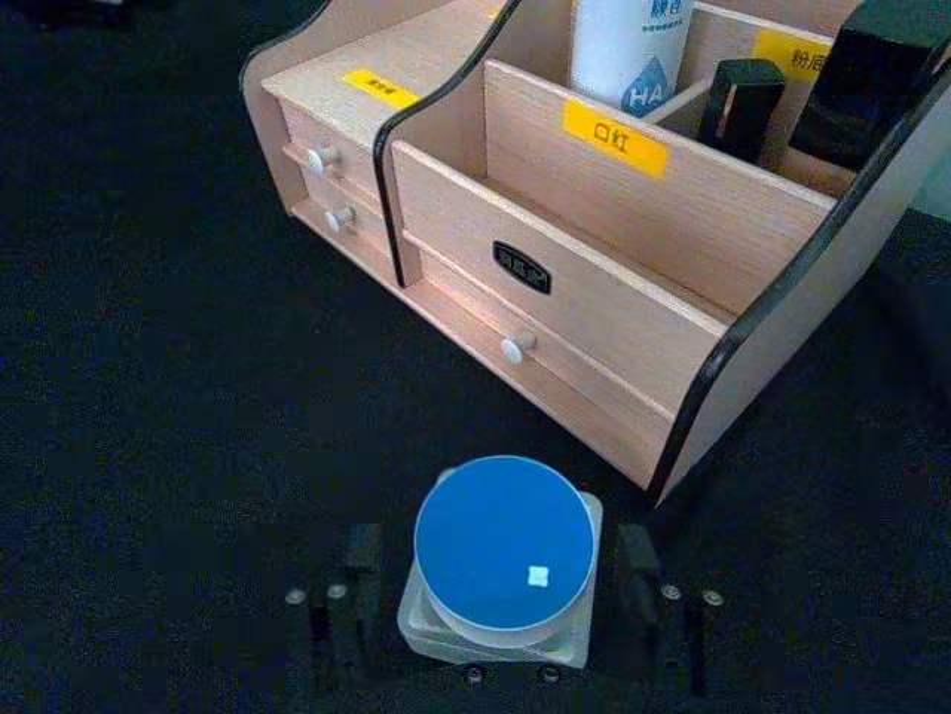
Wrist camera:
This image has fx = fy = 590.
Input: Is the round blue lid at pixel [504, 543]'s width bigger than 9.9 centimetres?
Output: no
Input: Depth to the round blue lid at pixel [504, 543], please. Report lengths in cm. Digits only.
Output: 16.4
